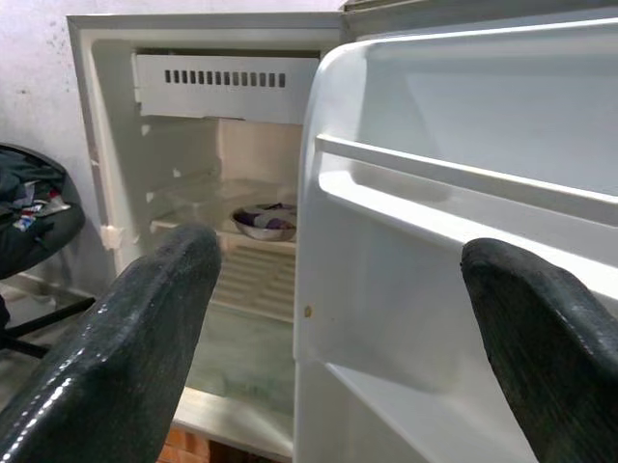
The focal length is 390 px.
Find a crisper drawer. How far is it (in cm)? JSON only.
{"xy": [265, 89], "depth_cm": 60.6}
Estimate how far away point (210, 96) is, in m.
0.64
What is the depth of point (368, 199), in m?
0.34
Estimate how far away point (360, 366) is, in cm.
44.6
